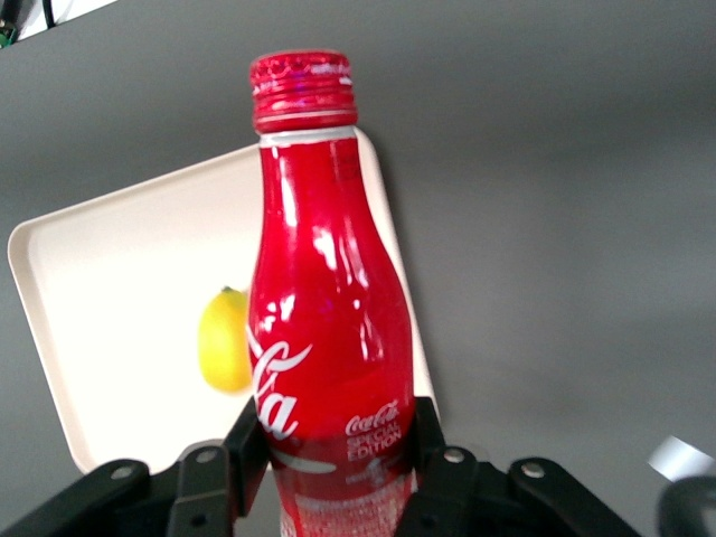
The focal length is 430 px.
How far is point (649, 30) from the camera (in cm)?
27.6
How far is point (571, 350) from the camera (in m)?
0.308
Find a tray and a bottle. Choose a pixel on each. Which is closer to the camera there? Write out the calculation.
Tray: pixel (112, 290), depth ≈ 40.8 cm
Bottle: pixel (324, 324), depth ≈ 11.3 cm
Compare the depths: 11.3 < 40.8
Closer to the camera: bottle
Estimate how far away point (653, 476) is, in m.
0.303
